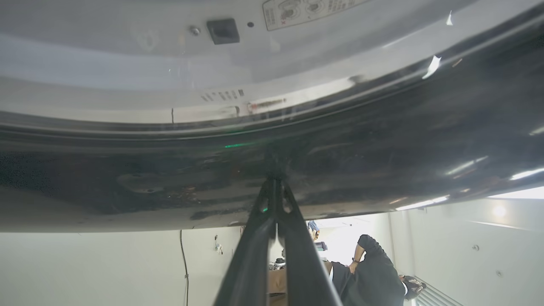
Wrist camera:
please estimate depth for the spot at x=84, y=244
0.525 meters
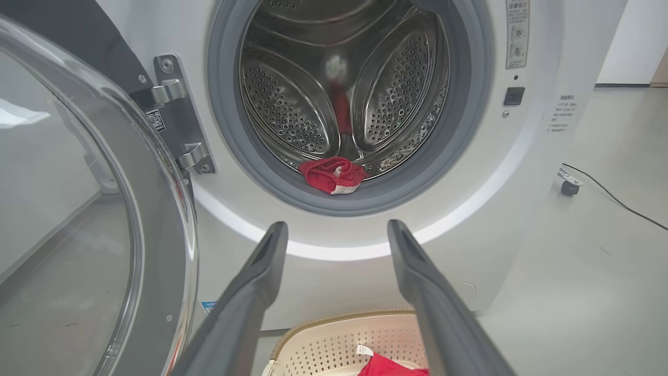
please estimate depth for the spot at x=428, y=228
0.384 meters
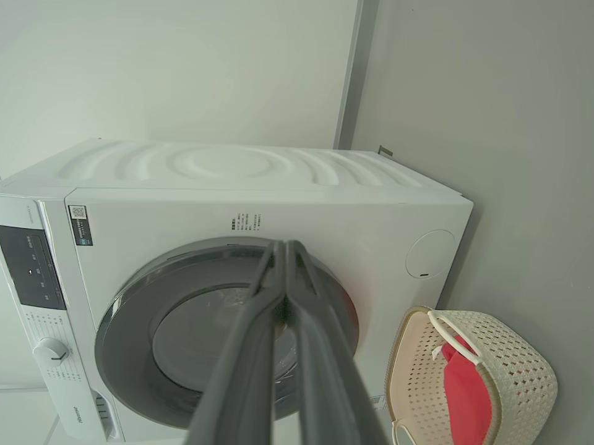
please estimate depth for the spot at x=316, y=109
0.928 meters
